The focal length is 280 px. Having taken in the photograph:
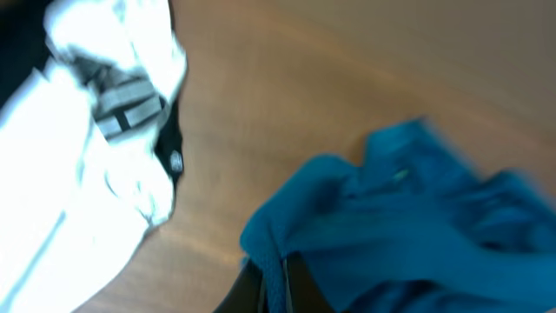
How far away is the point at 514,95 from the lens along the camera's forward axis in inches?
17.75

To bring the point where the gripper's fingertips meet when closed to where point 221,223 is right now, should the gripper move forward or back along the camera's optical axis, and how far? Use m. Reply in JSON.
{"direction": "forward", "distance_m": 0.244}

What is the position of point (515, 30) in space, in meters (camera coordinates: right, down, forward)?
(0.301, -0.161, 0.355)

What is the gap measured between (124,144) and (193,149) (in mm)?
78

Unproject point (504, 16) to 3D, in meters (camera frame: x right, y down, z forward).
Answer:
(0.276, -0.172, 0.342)

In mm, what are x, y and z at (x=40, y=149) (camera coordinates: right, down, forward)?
(-247, -8, 289)

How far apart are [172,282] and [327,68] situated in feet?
1.197

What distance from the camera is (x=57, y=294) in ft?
0.901

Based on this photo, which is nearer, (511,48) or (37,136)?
(37,136)

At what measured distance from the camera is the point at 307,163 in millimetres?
387

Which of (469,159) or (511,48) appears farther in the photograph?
(469,159)

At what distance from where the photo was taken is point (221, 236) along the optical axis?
33.5 centimetres

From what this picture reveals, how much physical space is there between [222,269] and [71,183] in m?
0.184

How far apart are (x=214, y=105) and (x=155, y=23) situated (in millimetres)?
132

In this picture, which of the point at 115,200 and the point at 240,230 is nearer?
the point at 115,200

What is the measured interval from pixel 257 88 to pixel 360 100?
0.529ft

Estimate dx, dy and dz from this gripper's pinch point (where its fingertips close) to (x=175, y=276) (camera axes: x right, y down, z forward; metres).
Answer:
(-0.114, 0.099, 0.216)

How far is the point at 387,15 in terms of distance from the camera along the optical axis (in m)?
0.393

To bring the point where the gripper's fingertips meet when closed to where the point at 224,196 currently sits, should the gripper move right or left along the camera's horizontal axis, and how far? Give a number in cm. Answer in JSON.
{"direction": "left", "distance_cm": 6.6}

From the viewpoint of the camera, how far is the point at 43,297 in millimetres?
270

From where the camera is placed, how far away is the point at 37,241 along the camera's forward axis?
271 millimetres

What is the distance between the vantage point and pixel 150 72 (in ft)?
1.155

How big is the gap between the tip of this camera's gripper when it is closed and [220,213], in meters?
0.259

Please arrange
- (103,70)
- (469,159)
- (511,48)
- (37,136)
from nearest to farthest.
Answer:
(37,136), (103,70), (511,48), (469,159)

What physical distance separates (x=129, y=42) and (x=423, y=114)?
44.3 cm

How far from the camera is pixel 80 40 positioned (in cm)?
32.1

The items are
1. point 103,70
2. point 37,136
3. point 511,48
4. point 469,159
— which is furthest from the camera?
point 469,159
